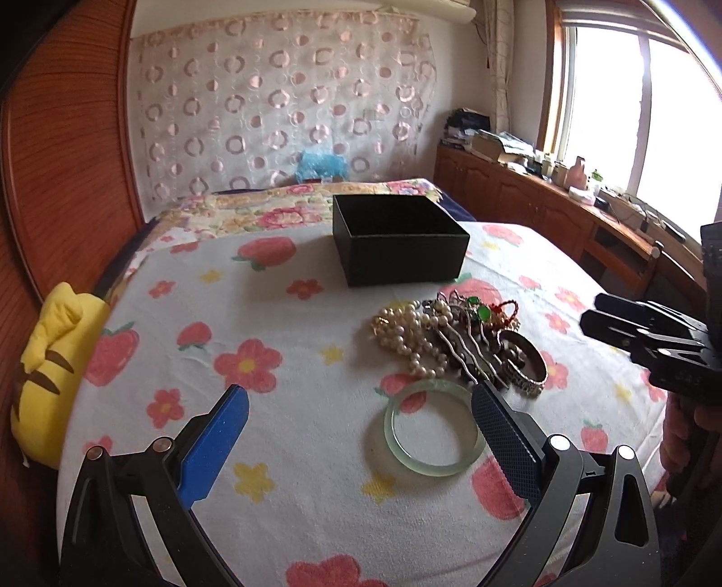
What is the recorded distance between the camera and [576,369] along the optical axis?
206 millimetres

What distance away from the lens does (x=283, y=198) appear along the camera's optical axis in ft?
4.073

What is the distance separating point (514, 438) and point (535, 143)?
7.322 ft

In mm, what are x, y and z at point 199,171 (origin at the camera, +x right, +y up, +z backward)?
(-1201, 1012, -1638)

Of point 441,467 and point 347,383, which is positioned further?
point 347,383

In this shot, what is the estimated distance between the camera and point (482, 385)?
0.100m

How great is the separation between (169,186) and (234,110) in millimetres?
757

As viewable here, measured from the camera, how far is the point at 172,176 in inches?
61.98

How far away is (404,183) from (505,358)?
1.434 meters

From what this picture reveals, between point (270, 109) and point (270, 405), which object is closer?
point (270, 405)

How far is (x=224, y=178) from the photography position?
68.70 inches

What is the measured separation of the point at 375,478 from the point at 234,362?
5.34 inches

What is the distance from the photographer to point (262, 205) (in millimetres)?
1189

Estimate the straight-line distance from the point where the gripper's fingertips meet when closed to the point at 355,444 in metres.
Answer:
0.058

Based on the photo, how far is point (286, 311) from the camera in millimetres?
248

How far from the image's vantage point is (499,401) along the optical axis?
8.6 centimetres

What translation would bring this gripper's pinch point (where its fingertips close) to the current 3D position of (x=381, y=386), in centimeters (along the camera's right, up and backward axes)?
(1.5, -2.2, -6.4)

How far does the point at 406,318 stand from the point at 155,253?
370 mm

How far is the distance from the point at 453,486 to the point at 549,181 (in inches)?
75.25

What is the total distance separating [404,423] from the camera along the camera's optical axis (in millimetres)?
171

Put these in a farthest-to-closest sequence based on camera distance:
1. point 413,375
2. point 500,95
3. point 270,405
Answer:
point 500,95
point 413,375
point 270,405

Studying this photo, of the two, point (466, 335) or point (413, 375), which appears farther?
point (466, 335)

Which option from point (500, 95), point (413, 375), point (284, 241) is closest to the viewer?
point (413, 375)

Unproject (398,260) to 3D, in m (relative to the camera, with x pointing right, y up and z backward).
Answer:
(0.037, 0.045, -0.269)

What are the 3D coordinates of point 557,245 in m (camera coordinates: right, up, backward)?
(1.043, 0.325, -1.180)

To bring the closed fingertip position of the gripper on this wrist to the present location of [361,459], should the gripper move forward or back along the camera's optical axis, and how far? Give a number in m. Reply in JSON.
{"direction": "forward", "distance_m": 0.021}

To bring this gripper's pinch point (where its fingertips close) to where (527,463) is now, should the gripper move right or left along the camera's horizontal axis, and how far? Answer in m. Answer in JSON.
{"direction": "right", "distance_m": 0.048}
